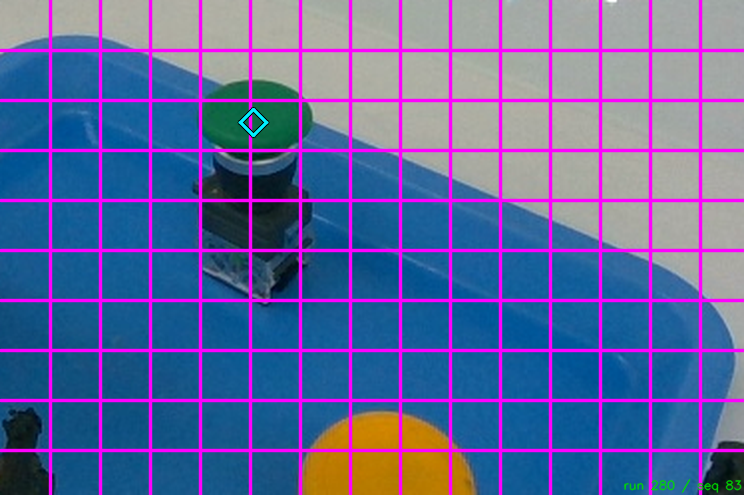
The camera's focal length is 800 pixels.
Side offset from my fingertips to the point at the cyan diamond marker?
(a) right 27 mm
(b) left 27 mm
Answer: b
